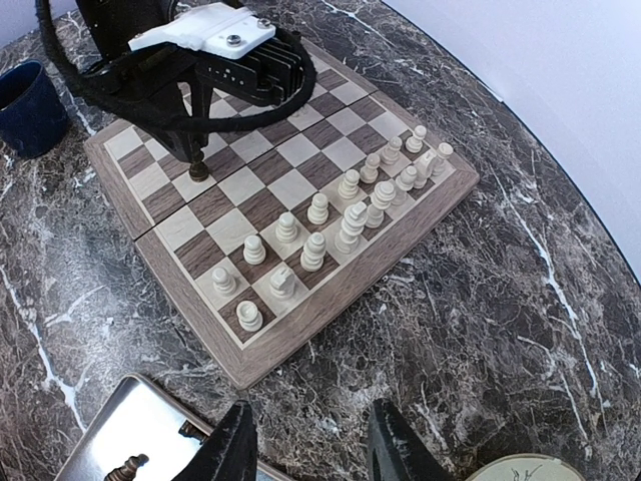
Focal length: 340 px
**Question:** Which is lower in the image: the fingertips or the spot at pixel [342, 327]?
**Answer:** the fingertips

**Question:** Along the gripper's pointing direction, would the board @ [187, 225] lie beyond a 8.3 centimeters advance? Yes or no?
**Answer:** yes

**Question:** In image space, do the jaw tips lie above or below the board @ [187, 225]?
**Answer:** below

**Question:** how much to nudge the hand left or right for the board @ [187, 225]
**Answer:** left by 9.9 centimeters

